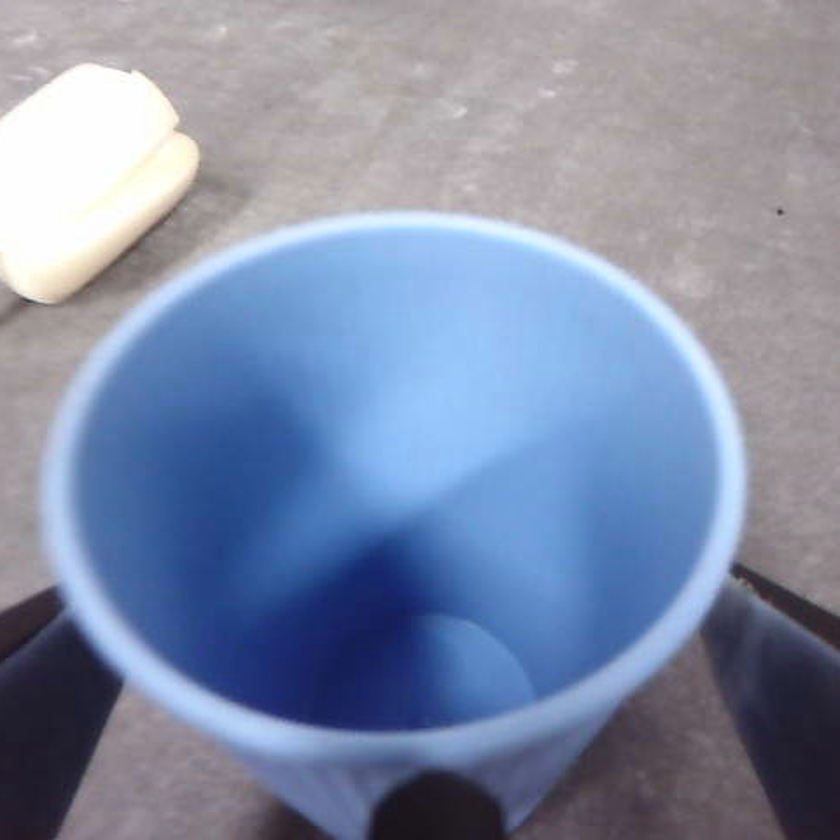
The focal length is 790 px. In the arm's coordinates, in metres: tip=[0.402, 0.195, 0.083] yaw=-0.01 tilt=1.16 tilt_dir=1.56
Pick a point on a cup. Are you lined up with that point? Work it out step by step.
Cup: at (394, 525)
Where the gripper would land if lowered vertically: (419, 708)
Gap right in the picture ≈ -0.005 m
Gap up in the picture ≈ 0.022 m
Picture right, in the arm's axes = (cos(yaw), sin(yaw)) = (cos(-0.01), sin(-0.01)) = (1.000, -0.010)
Picture up, in the arm's axes = (-sin(yaw), cos(yaw)) = (0.010, 1.000)
Move = gap right × picture right + gap up × picture up = -0.005 × (1.000, -0.010) + 0.022 × (0.010, 1.000) = (-0.005, 0.022) m
Target = tip + move = (0.402, 0.195) + (-0.005, 0.022) = (0.397, 0.217) m
Distance to move = √((-0.005)² + 0.022²) = 0.023 m
Lined up (within 0.02 m)? 0.023 ≥ 0.02, so no
